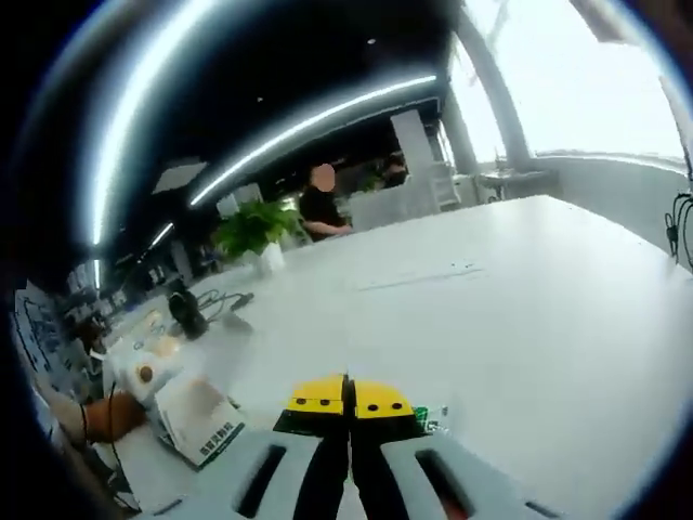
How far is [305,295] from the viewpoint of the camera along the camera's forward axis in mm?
567

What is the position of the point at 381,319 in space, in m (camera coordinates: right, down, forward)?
(0.038, 0.083, 0.357)

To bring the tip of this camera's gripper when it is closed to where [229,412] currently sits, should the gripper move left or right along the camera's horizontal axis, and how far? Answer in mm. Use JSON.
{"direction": "left", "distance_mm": 130}

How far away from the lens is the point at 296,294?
1.957 ft

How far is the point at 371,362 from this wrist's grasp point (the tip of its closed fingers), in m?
0.16

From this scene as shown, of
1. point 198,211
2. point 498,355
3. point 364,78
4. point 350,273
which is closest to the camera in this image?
point 498,355

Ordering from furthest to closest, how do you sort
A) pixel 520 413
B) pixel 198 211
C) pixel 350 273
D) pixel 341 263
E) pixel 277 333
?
pixel 198 211
pixel 341 263
pixel 350 273
pixel 277 333
pixel 520 413

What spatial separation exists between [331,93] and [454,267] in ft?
11.42

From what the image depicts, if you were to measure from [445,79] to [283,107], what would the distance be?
9.042 feet

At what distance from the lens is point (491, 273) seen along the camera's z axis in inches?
14.17

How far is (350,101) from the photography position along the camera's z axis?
3.03m

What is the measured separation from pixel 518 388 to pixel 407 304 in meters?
0.23

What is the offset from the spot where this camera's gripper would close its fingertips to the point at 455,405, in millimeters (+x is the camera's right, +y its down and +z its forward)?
(79, 73, 42)

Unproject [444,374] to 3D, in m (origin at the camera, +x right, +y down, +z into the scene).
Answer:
(0.091, 0.113, 0.211)

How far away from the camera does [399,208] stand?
110.1 centimetres

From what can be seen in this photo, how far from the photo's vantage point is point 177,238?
12.657 ft

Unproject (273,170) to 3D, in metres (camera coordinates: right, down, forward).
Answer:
(-1.849, -2.113, 4.482)

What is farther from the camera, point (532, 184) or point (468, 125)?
point (468, 125)

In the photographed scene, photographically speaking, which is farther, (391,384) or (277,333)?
(277,333)

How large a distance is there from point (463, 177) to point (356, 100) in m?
2.18

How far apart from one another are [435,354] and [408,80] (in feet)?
13.43

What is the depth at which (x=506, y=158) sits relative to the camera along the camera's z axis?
190.3 cm

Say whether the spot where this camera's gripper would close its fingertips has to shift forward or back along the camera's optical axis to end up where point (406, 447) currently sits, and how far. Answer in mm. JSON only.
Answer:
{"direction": "back", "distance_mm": 75}

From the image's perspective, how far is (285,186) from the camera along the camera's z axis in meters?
4.65

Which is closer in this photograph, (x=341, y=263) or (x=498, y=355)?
(x=498, y=355)

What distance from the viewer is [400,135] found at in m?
4.11

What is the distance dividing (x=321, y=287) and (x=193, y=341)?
0.41 meters
